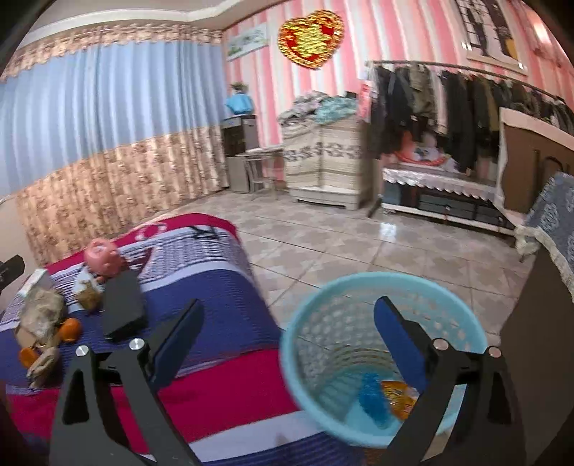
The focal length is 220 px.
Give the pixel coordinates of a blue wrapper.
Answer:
[373,398]

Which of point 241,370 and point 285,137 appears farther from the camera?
point 285,137

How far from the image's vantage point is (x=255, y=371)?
0.624ft

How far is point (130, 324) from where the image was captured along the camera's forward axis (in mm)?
226

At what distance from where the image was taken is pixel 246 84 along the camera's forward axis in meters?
2.45

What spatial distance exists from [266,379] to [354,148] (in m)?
1.81

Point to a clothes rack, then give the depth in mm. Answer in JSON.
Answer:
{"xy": [448, 107], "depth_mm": 1051}

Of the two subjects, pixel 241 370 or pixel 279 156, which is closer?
pixel 241 370

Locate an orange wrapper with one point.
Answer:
[398,394]

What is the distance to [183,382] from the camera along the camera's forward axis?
6.63 inches

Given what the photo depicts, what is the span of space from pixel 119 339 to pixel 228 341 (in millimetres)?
166

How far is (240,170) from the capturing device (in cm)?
272.3

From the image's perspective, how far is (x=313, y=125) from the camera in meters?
1.75

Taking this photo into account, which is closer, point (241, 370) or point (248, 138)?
point (241, 370)

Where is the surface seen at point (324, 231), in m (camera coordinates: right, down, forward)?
(0.265, -0.031, 1.608)

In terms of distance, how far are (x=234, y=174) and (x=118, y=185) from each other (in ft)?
4.97

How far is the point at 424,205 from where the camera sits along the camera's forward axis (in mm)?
1573

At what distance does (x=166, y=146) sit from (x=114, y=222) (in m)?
1.08

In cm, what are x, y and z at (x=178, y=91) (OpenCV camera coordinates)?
(-137.2, -179.7, 208.1)

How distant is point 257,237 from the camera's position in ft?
5.28

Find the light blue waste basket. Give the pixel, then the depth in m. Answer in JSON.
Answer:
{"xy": [323, 315], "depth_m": 0.298}

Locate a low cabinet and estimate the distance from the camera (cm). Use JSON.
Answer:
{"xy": [441, 193], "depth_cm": 144.8}
